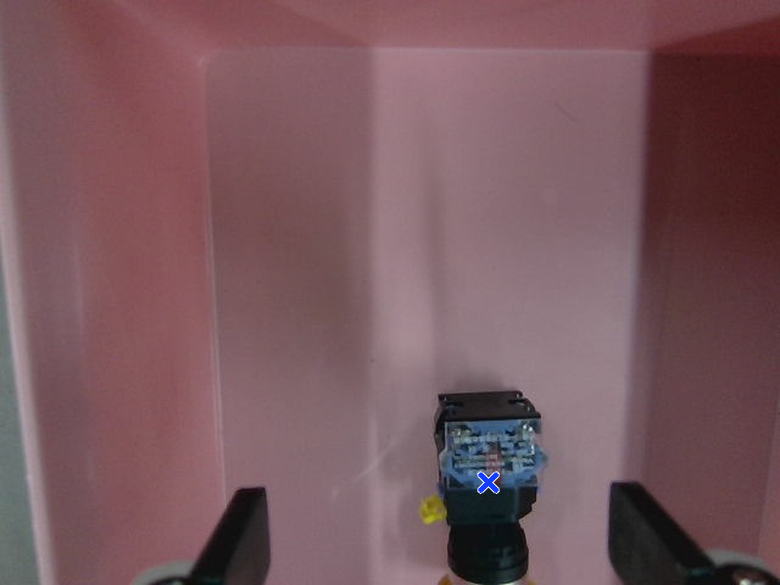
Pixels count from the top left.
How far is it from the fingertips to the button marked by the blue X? Looks like 3.2 cm.
